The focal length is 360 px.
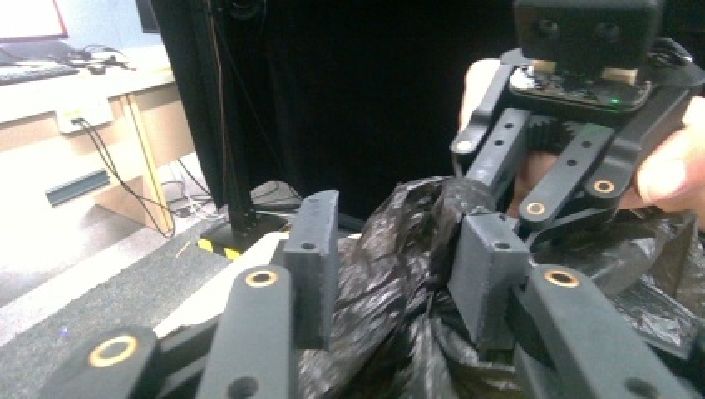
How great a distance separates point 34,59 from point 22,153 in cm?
58.0

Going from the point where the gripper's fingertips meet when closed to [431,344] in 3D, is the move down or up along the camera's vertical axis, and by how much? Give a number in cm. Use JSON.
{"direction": "down", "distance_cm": 3.7}

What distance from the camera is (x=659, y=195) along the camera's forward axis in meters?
0.121

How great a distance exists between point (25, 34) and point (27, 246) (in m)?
0.930

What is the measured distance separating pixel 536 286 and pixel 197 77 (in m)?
1.613

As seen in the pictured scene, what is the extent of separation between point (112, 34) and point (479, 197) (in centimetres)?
229.7

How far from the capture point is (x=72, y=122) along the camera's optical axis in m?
1.275

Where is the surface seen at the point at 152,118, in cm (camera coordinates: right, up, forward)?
(-86.4, 34.9, 154.5)

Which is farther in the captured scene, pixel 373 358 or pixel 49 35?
pixel 49 35

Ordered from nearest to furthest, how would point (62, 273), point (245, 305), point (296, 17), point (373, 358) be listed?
1. point (245, 305)
2. point (373, 358)
3. point (296, 17)
4. point (62, 273)

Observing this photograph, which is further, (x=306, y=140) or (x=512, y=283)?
(x=306, y=140)

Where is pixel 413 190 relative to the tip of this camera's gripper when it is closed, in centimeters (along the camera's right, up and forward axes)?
(1.4, 1.1, 2.5)

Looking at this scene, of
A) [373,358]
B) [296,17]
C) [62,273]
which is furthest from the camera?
[62,273]

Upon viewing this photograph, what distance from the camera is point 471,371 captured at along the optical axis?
0.084 metres

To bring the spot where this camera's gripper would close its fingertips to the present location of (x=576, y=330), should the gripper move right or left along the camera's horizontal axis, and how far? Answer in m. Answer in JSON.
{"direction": "right", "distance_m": 0.026}

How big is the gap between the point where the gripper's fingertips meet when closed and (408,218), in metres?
0.017

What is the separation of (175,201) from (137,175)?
16.16 inches

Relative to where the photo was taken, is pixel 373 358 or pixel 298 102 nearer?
pixel 373 358

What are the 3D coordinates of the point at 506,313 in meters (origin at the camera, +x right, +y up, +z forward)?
(0.032, -0.024, 0.076)

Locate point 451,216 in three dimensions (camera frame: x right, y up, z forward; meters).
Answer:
(0.026, -0.004, 0.094)

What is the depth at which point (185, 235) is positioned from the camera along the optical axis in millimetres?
1728

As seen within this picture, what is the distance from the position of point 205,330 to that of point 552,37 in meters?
0.163

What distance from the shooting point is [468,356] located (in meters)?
0.093

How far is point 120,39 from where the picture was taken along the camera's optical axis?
73.07 inches

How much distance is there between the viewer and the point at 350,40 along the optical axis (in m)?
1.240

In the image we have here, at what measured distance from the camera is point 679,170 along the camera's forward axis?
0.120 meters

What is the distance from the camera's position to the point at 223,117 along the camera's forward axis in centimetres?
145.2
